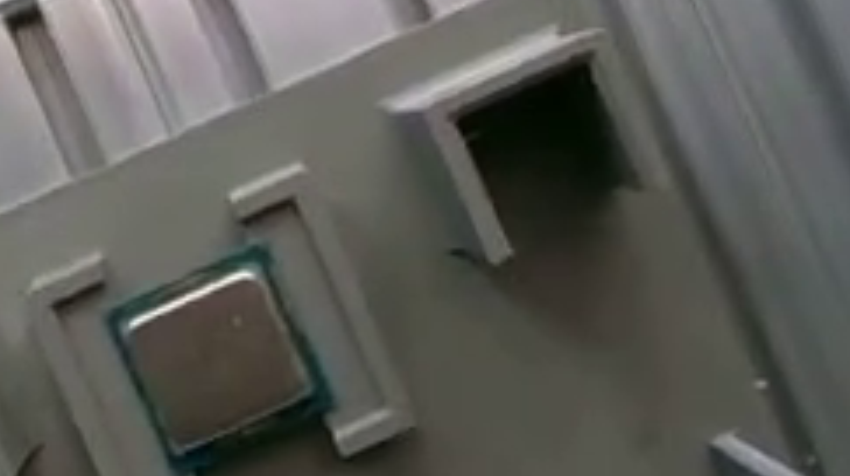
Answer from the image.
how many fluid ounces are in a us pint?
there are 16 us fluid ounces in a us pint.
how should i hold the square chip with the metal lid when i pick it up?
gently, by its edges
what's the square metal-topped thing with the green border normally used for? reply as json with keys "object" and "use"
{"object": "cpu", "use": "running a computer's instructions"}
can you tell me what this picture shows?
a computer processor with a metal lid sits on a grey surface between two raised brackets, with another raised three-sided frame nearby and ridged silvery metal around the edges.
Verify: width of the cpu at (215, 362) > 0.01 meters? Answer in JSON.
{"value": true}
